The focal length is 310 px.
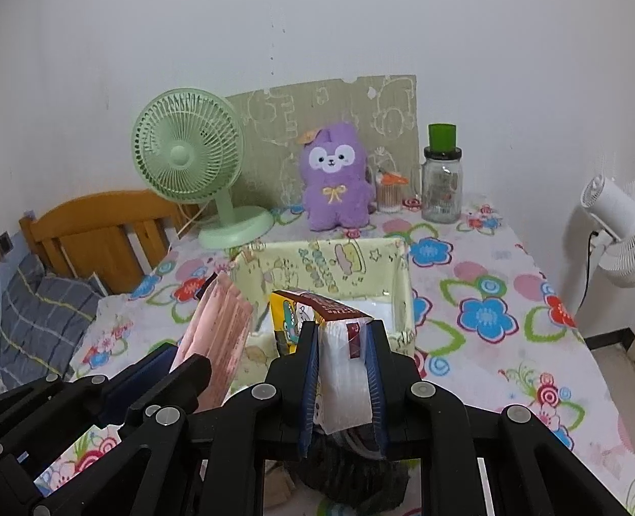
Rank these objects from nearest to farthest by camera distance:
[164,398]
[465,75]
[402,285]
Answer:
1. [164,398]
2. [402,285]
3. [465,75]

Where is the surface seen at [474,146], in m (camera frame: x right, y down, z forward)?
(0.348, -0.250, 0.606)

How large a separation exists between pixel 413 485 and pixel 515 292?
29.8cm

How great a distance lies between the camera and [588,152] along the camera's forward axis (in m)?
0.538

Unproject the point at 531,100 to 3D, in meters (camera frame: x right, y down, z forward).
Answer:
(0.478, -0.358, 0.517)

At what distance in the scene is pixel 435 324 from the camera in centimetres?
35.7

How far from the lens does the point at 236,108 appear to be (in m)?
0.635

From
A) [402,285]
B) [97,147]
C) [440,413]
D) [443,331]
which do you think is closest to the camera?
[440,413]

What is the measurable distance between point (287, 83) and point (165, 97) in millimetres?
276

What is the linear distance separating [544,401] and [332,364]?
0.890 ft

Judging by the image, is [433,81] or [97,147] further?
[97,147]

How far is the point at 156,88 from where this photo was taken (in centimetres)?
61.6

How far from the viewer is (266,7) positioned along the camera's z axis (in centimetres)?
49.9

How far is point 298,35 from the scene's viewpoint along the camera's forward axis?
1.747 ft

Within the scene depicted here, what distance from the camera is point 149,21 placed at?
51.6 cm

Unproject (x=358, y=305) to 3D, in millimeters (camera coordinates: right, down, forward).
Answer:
(51, 61, 389)

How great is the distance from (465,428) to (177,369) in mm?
115

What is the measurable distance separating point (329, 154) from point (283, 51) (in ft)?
0.834

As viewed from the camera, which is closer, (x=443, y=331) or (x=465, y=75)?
(x=443, y=331)

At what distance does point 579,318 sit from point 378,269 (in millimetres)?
1019

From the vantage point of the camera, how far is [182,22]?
52.2cm

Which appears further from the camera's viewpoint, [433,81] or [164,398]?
[433,81]

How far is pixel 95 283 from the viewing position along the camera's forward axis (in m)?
0.904
